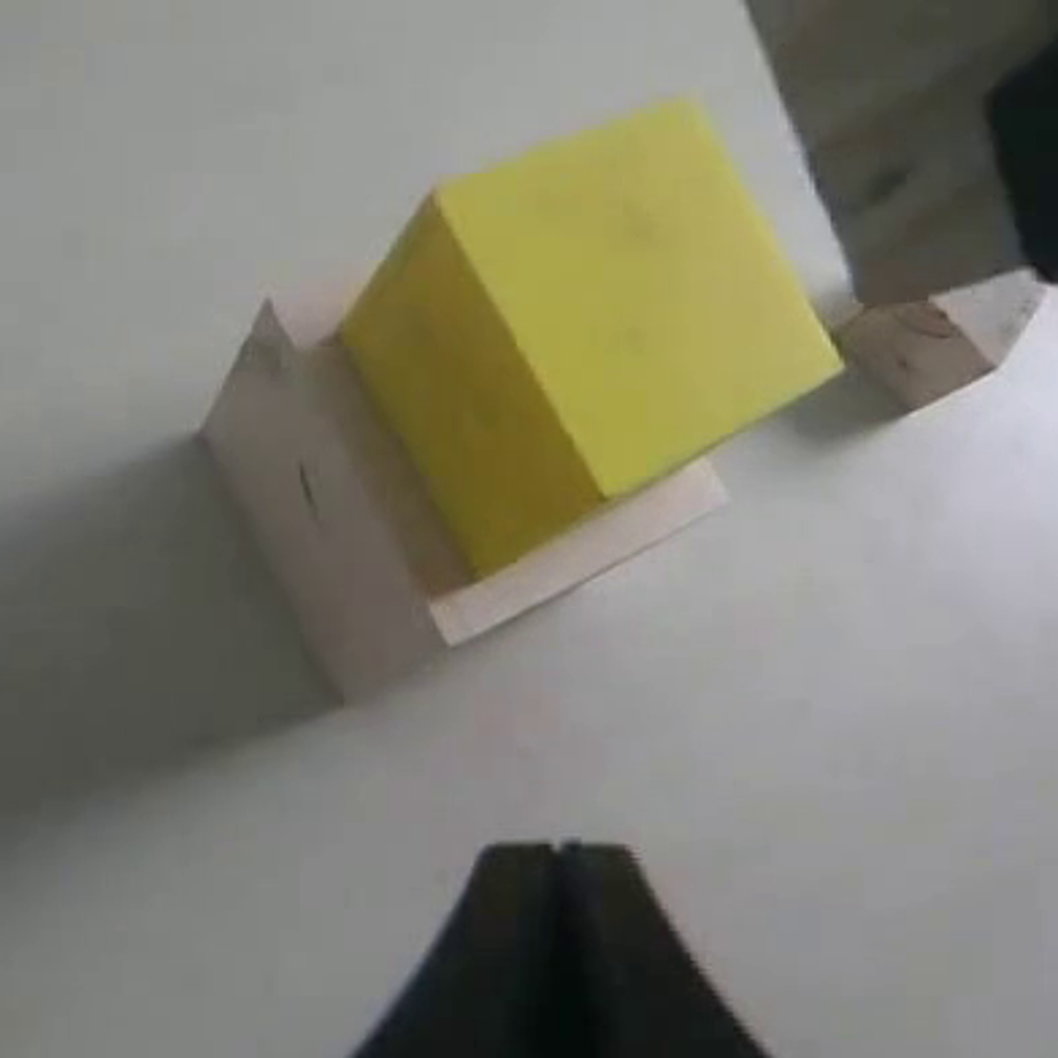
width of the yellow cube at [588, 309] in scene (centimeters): 8.3
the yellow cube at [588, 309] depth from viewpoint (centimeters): 22.9
